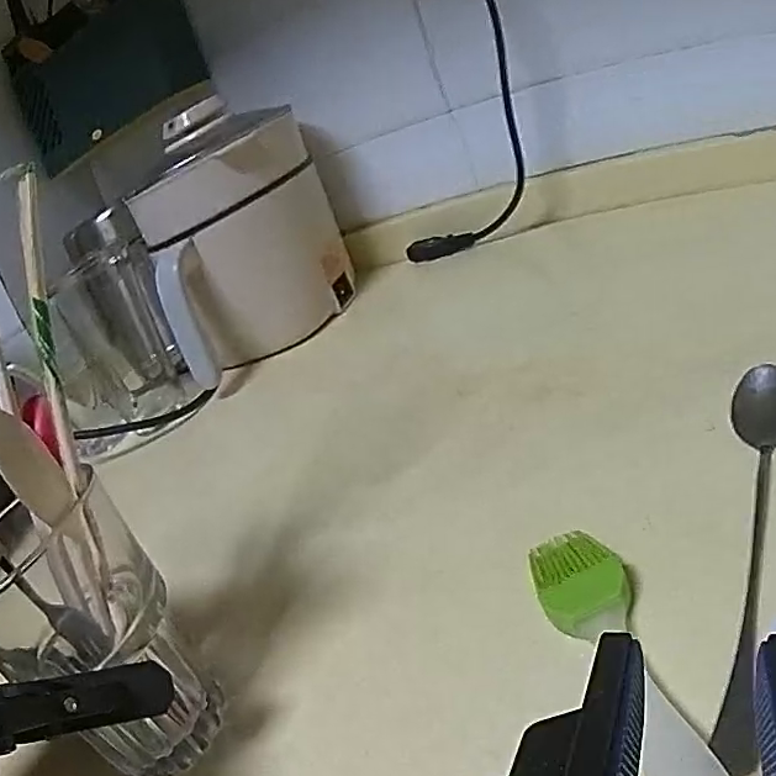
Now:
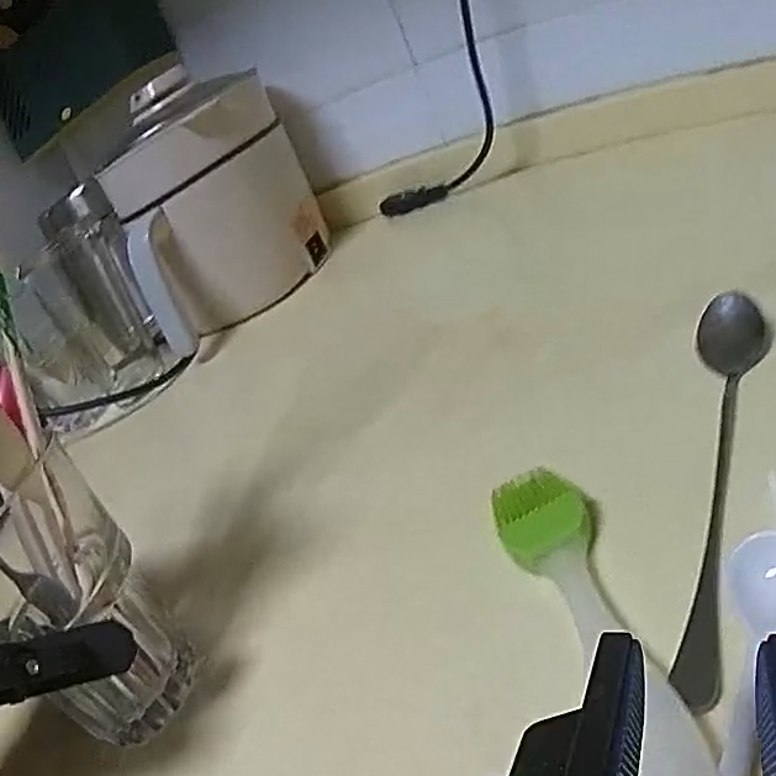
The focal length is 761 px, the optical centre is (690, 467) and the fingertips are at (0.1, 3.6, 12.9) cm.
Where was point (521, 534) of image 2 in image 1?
[561, 597]
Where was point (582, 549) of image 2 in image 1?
[622, 615]
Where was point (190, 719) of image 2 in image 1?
[219, 761]
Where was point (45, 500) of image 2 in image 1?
[82, 537]
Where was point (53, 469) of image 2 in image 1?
[91, 506]
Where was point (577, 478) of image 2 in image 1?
[616, 544]
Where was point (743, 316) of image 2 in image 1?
out of view
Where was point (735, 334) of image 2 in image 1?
[769, 408]
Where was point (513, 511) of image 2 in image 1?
[553, 573]
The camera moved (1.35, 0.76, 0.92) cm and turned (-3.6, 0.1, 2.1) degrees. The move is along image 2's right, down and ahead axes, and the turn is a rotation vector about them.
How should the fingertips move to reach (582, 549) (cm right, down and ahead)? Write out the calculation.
In image 1: (622, 615)
Lens distortion: small
With the camera's turn undone = (622, 615) rotated by (3.6, -0.1, -2.1) degrees = (626, 568)
Shift in x = 626 - 582 = 44 px
Pixels from centre = 626 - 690 = -64 px
Depth = (focal length * move right - pixels from centre * move ahead) / shift = (761 * 1.35 - (-64) * 0.92) / 44 = (1027.35 - (-58.88)) / 44 = 1086.23 / 44 = 24.7 cm
Right of the camera = (x - centre x) * depth / focal length = (582 - 690) * 24.7 / 761 = -3.5 cm
Down from the camera = (y - centre y) * depth / focal length = (549 - 467) * 24.7 / 761 = 2.7 cm
From the fingertips = (right, down, depth) - fingertips = (-3.5, 2.7, 24.7) - (0.1, 3.6, 12.9) = (-3.6, -0.9, 11.8) cm
Between the fingers? no
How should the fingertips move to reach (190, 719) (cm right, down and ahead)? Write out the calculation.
In image 1: (219, 761)
Lens distortion: too large to triangulate
Estimated depth ~ 23.1 cm
Right of the camera ~ -19.0 cm
Down from the camera ~ 9.6 cm
From the fingertips = (right, down, depth) - fingertips = (-19.0, 9.6, 23.1) - (0.1, 3.6, 12.9) = (-19.1, 6.0, 10.2) cm
Between the fingers? no
